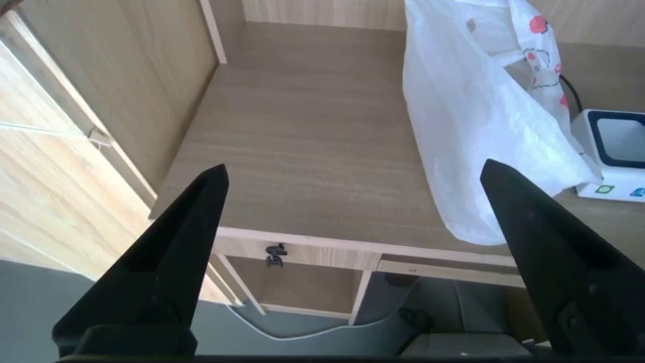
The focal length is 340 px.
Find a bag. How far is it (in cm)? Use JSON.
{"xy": [489, 114], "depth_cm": 29.7}
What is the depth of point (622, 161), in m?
0.410
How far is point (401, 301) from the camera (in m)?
1.041
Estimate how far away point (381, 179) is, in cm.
45.9
